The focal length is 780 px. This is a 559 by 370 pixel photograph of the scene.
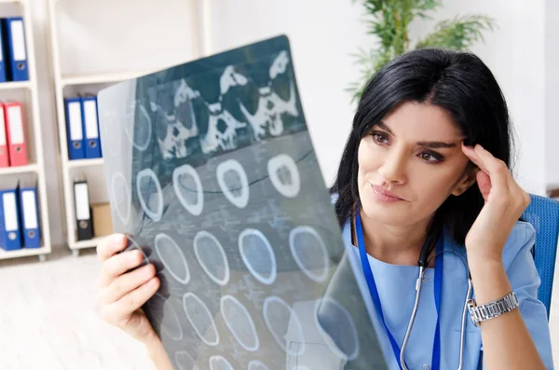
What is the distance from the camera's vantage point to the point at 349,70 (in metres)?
4.46

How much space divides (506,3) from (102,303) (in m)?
4.09

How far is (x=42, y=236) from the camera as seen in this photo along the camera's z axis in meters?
4.05

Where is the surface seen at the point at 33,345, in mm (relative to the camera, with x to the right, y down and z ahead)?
(-922, 600, 2926)

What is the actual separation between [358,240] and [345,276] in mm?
594

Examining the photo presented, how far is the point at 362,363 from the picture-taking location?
23.6 inches

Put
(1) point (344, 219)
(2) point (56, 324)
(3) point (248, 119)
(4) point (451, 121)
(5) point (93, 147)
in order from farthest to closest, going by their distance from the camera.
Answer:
(5) point (93, 147)
(2) point (56, 324)
(1) point (344, 219)
(4) point (451, 121)
(3) point (248, 119)

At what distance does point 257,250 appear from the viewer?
642 mm

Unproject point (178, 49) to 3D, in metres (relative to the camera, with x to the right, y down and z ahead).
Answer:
(-0.55, -0.74, 4.28)

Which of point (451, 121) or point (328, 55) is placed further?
point (328, 55)

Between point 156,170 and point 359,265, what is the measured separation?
1.59 feet

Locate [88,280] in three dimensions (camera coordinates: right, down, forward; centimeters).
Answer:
(-87, 44, 359)

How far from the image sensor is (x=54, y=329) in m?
3.06

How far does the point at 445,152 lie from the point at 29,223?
10.5ft

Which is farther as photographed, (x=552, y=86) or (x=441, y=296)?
(x=552, y=86)

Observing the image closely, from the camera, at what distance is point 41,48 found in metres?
4.04

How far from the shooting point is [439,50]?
114 centimetres

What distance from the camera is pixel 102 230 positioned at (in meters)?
4.05

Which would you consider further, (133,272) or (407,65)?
(407,65)

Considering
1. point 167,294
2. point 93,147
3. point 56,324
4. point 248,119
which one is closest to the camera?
point 248,119

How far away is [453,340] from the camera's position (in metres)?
1.13

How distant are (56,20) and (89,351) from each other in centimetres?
170

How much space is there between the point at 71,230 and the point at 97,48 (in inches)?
38.2
